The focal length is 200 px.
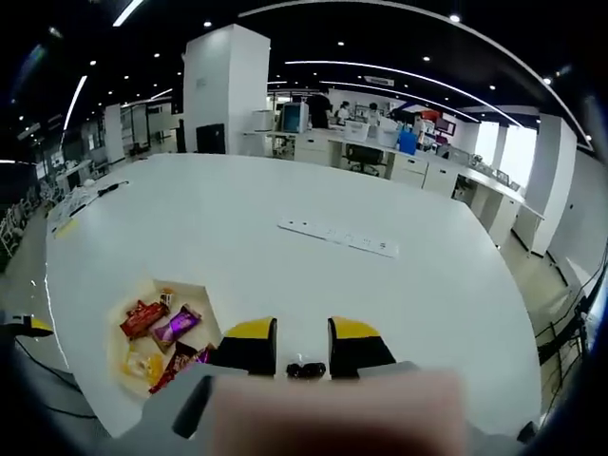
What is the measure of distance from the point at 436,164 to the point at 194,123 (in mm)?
3447

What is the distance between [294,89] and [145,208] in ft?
24.079

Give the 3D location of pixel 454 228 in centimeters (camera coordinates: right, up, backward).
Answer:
(52.4, 0.8, -54.5)

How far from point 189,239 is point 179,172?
660mm

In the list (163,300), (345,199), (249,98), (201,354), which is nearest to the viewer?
(201,354)

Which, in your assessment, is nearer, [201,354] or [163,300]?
[201,354]

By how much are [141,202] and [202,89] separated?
2748 mm

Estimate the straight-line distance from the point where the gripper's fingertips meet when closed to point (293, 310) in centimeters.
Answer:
18.2

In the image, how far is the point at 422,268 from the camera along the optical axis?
1.260ft

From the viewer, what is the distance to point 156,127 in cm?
541.1

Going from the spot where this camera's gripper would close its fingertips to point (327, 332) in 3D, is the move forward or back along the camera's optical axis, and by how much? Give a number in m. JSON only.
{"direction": "forward", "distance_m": 0.135}

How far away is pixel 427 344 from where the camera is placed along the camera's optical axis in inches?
9.15

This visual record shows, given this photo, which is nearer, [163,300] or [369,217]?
[163,300]

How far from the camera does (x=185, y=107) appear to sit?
243.8cm

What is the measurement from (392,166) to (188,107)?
315.4cm

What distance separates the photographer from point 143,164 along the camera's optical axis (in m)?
1.096

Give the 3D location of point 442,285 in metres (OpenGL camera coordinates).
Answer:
(0.296, -0.115, -0.337)

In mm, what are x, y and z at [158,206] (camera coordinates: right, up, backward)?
(-486, 82, -552)

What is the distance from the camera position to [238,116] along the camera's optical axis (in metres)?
2.526

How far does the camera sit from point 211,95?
2.232m

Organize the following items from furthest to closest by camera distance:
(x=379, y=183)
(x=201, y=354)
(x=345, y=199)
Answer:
(x=379, y=183)
(x=345, y=199)
(x=201, y=354)

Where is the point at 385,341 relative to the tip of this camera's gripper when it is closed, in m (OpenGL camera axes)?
(0.113, -0.109, -0.120)

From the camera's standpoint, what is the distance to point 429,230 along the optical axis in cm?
52.2

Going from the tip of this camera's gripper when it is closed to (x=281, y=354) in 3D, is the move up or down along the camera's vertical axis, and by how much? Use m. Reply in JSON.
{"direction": "down", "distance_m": 0.109}

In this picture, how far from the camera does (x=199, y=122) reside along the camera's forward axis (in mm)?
2518

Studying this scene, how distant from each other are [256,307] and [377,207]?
0.494 meters
